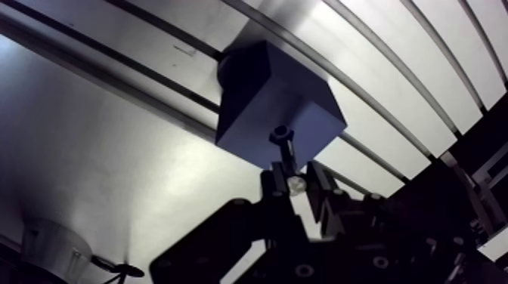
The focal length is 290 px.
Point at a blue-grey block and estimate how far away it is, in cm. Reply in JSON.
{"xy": [277, 94], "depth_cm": 19.6}
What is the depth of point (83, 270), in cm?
44.3
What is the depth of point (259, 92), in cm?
19.5
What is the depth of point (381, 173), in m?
0.347
